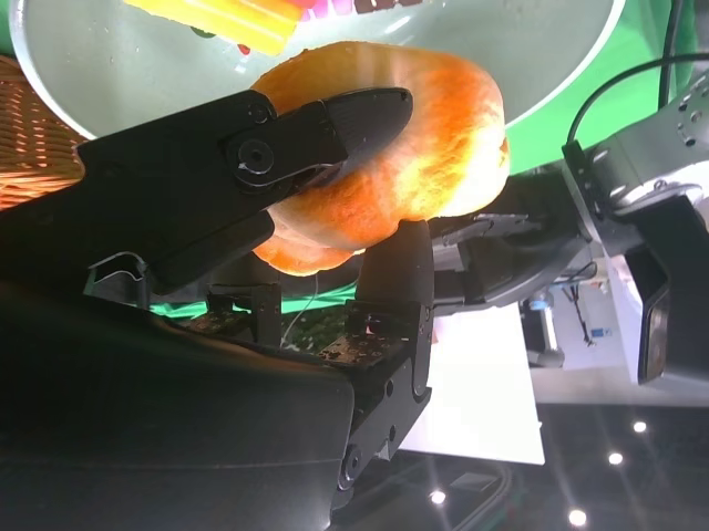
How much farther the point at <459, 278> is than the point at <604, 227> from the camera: 0.04 m.
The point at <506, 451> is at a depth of 2.13 m.
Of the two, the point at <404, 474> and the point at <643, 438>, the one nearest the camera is the point at <643, 438>.
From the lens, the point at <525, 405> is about 2.06 m away.
